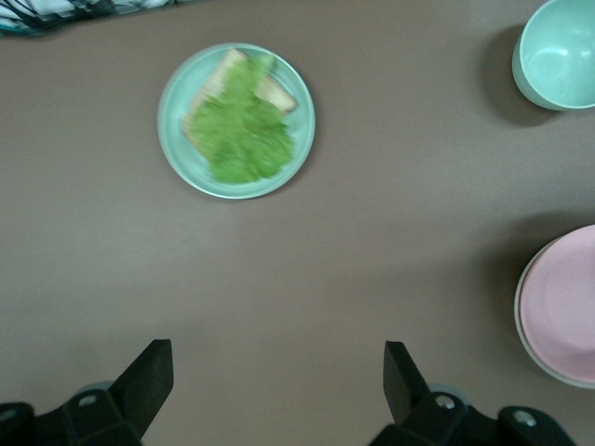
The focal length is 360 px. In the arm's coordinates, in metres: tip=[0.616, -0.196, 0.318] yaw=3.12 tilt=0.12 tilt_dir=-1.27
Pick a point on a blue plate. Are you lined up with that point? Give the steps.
Blue plate: pixel (184, 158)
Where the gripper would land: (302, 279)
Error right in the picture ≈ -0.151 m
Error up in the picture ≈ 0.162 m
Picture right, in the arm's axes = (cos(yaw), sin(yaw)) = (cos(3.12), sin(3.12)) = (-1.000, 0.022)
Picture up, in the arm's axes = (-sin(yaw), cos(yaw)) = (-0.022, -1.000)
Move = error right × picture right + error up × picture up = -0.151 × (-1.000, 0.022) + 0.162 × (-0.022, -1.000) = (0.147, -0.165) m
Target = tip + move = (0.616, -0.196) + (0.147, -0.165) = (0.763, -0.361) m
Distance to move = √(0.147² + (-0.165)²) = 0.221 m
Lined up (within 0.02 m)? 0.221 ≥ 0.02, so no
